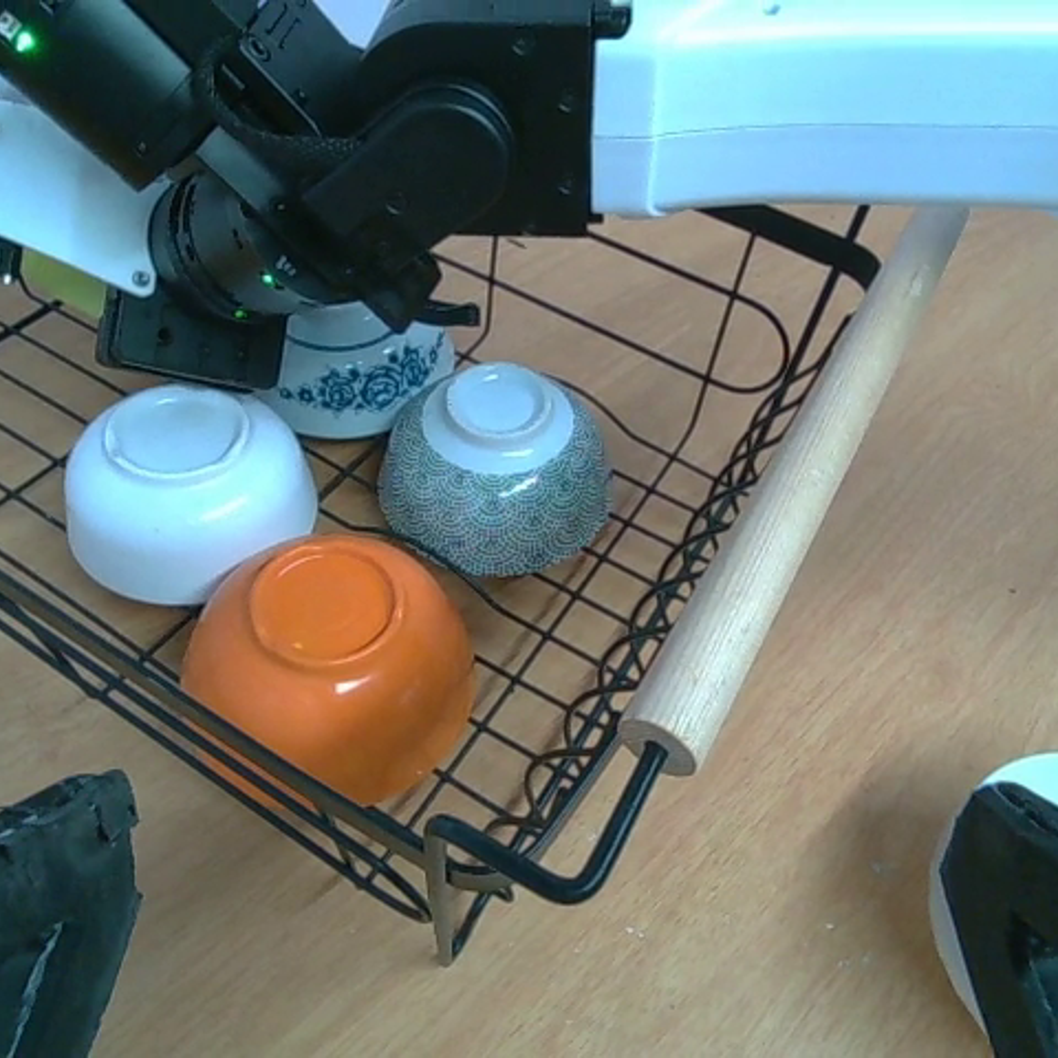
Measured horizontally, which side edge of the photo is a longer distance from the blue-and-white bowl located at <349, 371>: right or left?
right
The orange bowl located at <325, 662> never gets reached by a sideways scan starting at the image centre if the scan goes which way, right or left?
right
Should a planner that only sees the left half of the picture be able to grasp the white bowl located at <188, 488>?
yes
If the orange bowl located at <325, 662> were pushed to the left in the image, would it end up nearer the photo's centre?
no
